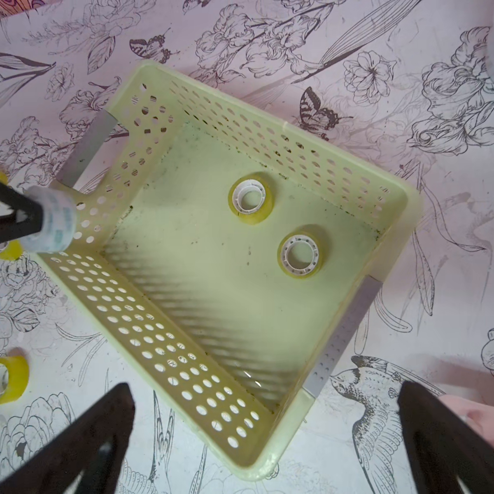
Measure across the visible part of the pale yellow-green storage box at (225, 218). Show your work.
Actual span ≈ 21.0 cm
Edge pixels: (138, 371), (282, 120)
Apparent span = √((282 − 138)² + (371 − 120)²) = 289 px
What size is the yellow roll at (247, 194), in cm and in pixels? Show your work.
Actual span ≈ 4.8 cm
Edge pixels: (238, 180), (263, 220)
Apparent span = √((263 − 238)² + (220 − 180)²) = 47 px
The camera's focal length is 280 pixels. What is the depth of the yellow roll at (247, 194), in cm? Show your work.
Distance from the camera = focal length × actual span ÷ apparent span = 280 × 4.8 ÷ 47 = 28.6 cm
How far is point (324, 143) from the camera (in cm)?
20.8
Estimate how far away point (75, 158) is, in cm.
27.0
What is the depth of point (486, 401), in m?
0.22
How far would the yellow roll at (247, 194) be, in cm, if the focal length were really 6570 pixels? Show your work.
Distance from the camera = focal length × actual span ÷ apparent span = 6570 × 4.8 ÷ 47 = 671.0 cm
